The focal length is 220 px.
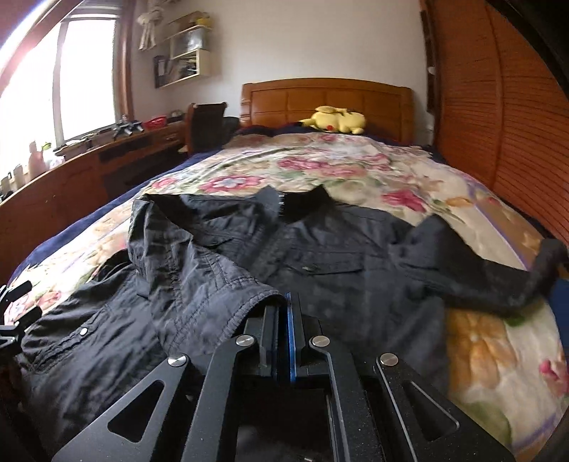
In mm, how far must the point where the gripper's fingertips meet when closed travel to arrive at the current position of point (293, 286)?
103

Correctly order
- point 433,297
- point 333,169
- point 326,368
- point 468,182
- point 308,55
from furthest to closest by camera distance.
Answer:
point 308,55 > point 333,169 > point 468,182 > point 433,297 > point 326,368

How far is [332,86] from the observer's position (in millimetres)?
1356

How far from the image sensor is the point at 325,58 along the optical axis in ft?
4.190

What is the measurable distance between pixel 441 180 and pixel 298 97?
136.1 centimetres

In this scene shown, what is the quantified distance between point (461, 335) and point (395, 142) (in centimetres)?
147.3

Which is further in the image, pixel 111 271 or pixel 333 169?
pixel 333 169

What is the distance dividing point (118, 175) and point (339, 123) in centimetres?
148.0

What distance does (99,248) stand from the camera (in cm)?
34.4

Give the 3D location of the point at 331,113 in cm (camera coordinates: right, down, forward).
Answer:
(32.8, -88.8, 130.5)

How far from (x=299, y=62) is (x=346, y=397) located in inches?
78.04

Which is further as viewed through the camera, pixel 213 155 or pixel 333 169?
pixel 213 155

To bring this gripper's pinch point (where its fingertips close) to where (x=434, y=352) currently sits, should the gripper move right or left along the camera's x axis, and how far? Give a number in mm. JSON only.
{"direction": "right", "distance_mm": 127}

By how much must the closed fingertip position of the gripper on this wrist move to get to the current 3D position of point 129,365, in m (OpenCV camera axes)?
(-0.143, 0.076, 0.014)

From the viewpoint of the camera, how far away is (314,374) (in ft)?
0.214

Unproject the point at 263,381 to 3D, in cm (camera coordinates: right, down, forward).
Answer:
(-0.7, 4.7, 6.5)

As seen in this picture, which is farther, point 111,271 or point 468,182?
point 468,182

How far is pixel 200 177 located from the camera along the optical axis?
2.316ft

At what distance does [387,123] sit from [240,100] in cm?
123.4

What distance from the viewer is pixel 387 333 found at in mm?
171

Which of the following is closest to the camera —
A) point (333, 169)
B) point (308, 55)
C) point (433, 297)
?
point (433, 297)

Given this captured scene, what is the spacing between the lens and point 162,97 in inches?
60.32

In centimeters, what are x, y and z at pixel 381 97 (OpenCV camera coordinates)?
(74.8, -112.3, 130.1)

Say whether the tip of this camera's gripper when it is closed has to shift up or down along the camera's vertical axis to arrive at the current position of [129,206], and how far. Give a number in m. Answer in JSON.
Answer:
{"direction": "up", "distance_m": 0.145}

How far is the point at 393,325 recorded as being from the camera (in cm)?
17.6

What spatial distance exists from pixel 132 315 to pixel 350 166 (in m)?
0.772

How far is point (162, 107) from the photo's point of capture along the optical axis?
158.5 cm
